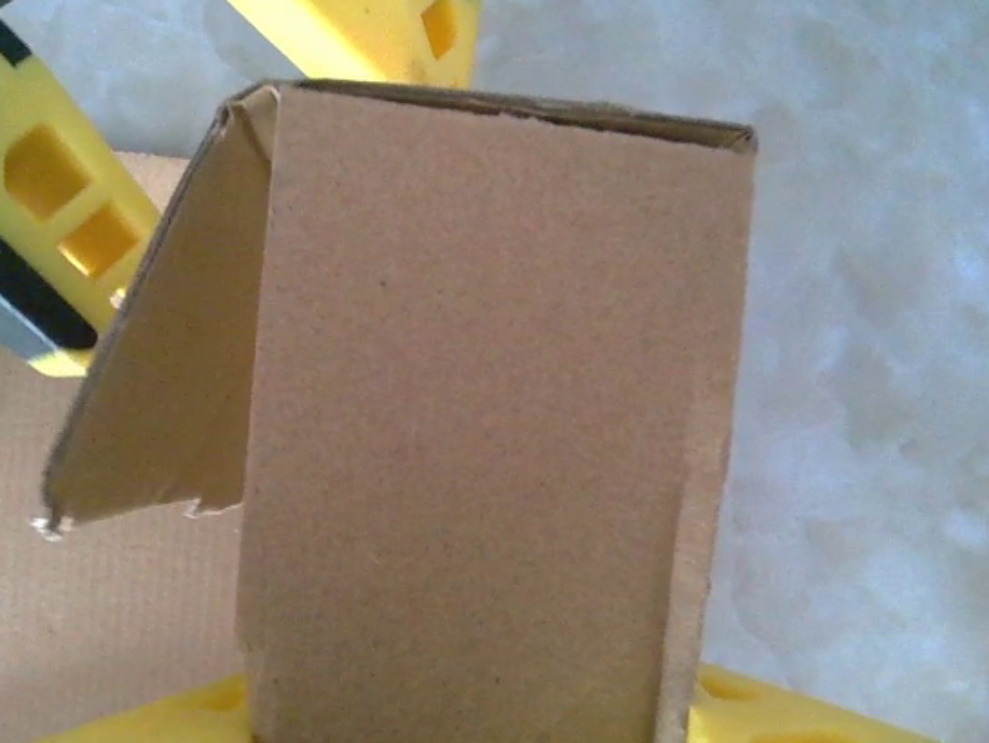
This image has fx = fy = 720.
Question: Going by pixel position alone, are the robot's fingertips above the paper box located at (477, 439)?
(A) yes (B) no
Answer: B

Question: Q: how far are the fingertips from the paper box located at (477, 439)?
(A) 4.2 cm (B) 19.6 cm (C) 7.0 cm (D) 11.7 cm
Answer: A

